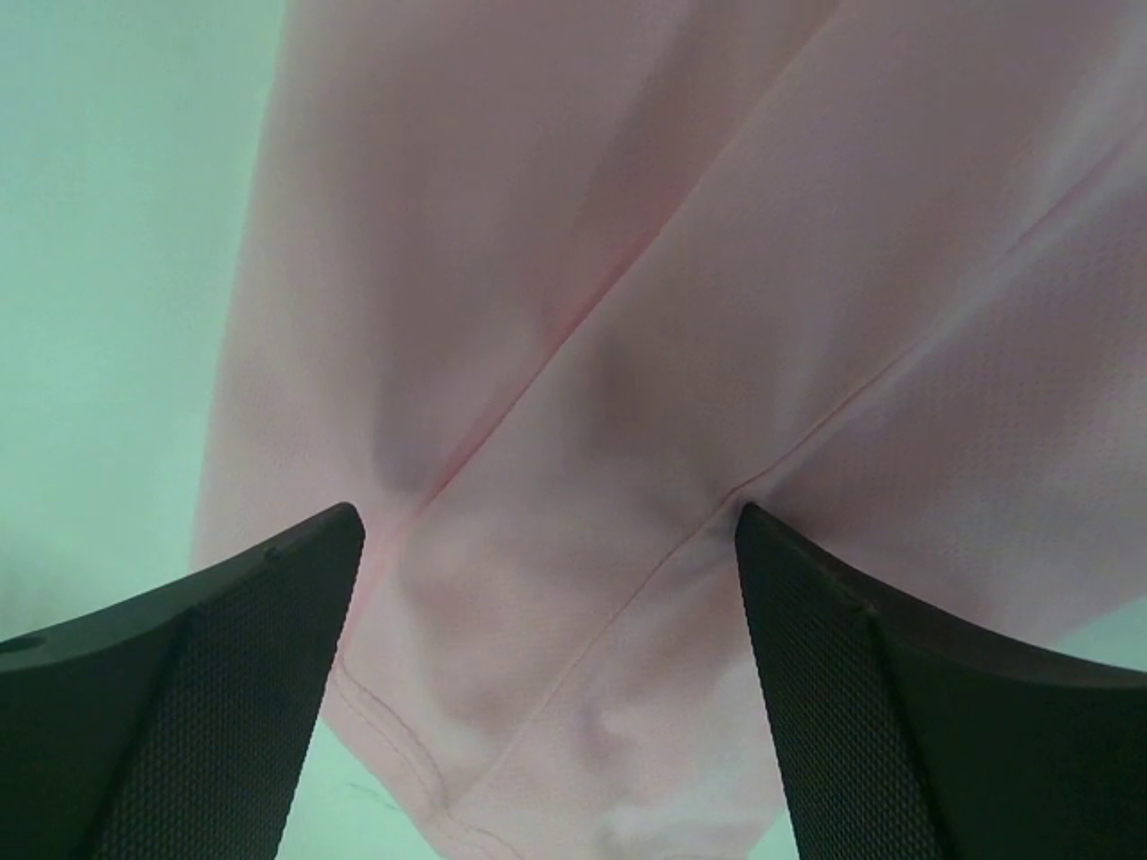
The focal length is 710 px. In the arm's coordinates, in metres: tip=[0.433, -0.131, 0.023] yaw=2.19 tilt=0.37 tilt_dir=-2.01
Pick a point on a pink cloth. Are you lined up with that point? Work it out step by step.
Pink cloth: at (592, 323)
Going straight down, the gripper lands at: (547, 509)
Offset right in the image ≈ 0.009 m
Offset up in the image ≈ 0.042 m
Image right, in the arm's axes = (cos(yaw), sin(yaw)) = (cos(2.19), sin(2.19)) = (-0.580, 0.814)
Image up, in the arm's axes = (-sin(yaw), cos(yaw)) = (-0.814, -0.580)
Move = offset right * image right + offset up * image up = 0.009 * (-0.580, 0.814) + 0.042 * (-0.814, -0.580) = (-0.039, -0.017) m
Target = tip + move = (0.433, -0.131) + (-0.039, -0.017) = (0.394, -0.148) m
Distance to move = sqrt((-0.039)^2 + (-0.017)^2) = 0.043 m
Lined up (within 0.02 m)? 0.043 >= 0.02, so no
